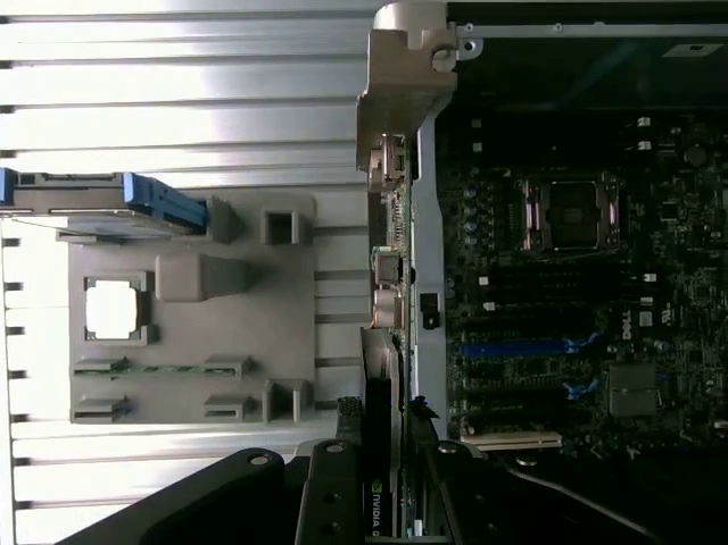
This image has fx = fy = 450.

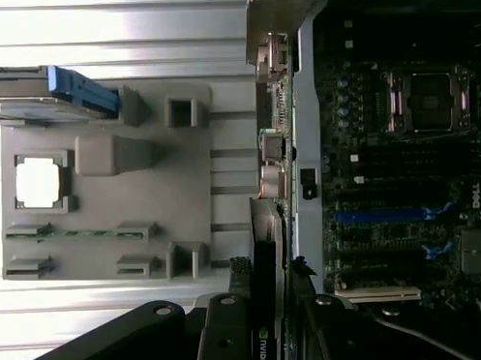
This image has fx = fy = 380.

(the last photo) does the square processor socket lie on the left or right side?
right
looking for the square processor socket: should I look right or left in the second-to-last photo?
right
